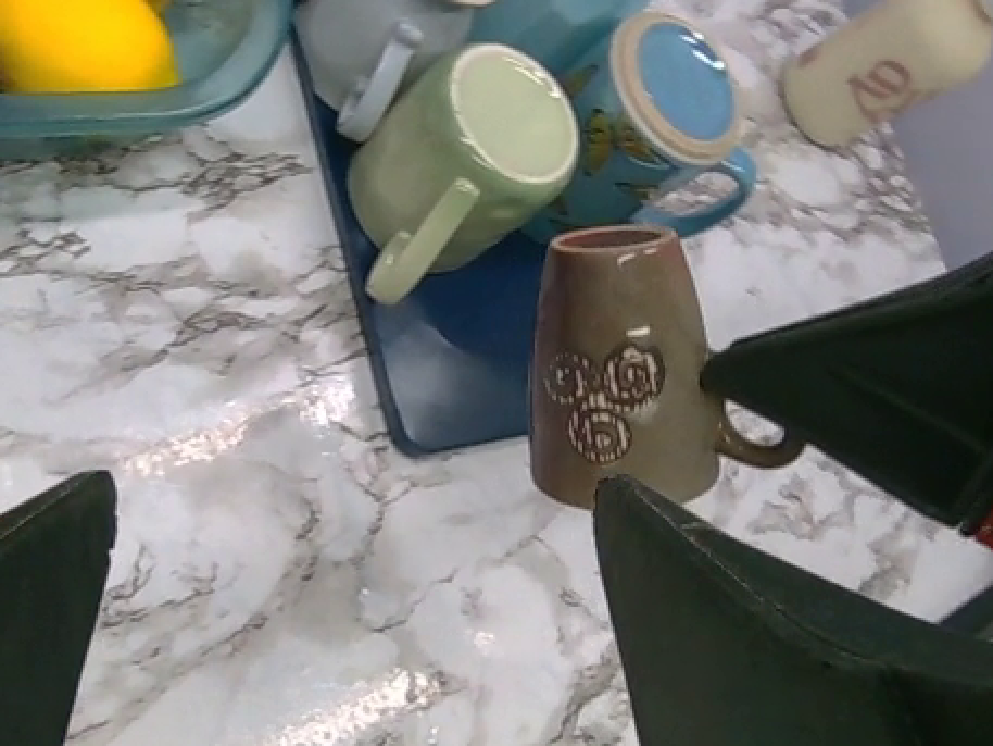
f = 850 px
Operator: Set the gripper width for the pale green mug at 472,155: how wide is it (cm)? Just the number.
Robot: 8.1
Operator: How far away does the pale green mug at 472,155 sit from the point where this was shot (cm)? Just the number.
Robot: 37.2
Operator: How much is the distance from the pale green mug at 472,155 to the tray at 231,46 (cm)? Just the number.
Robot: 11.1
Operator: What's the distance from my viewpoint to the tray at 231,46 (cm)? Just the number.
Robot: 34.6
